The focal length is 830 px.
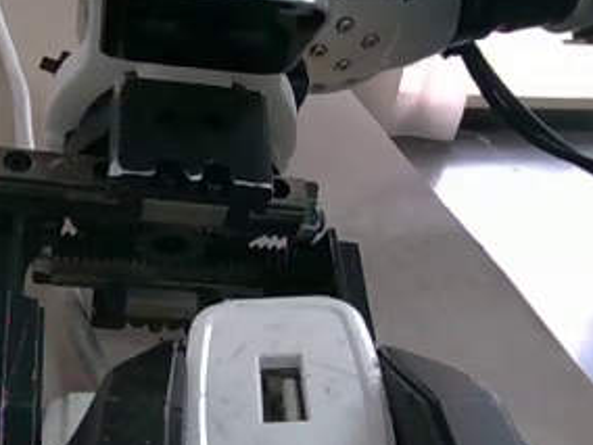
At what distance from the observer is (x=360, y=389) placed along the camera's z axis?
9.0cm

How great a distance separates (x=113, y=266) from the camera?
0.187 metres

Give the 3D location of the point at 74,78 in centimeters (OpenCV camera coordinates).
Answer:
(-5.2, -3.4, 19.4)

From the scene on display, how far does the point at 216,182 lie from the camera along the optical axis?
180mm

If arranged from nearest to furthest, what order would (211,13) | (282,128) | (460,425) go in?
(460,425), (211,13), (282,128)

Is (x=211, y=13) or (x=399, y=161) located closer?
(x=211, y=13)

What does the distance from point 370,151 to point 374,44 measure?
0.079 metres

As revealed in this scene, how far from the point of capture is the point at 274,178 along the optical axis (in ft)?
0.618

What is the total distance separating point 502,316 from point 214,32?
0.500ft

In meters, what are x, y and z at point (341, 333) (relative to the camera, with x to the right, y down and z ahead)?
(0.005, 0.013, 0.098)

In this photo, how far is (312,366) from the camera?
93mm

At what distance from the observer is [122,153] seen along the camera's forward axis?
174 mm

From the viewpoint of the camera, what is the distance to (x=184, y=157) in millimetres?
178

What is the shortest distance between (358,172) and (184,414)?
0.849 feet

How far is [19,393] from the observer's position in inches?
5.70

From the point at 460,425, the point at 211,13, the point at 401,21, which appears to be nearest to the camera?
the point at 460,425

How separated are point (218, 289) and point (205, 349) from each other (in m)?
0.098

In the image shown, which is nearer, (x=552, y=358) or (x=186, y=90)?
(x=186, y=90)

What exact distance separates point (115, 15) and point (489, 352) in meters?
0.158

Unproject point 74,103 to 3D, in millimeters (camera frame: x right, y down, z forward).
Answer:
(-54, -29, 198)

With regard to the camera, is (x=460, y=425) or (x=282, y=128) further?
(x=282, y=128)

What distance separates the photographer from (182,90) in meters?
0.186

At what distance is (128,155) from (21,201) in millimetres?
24
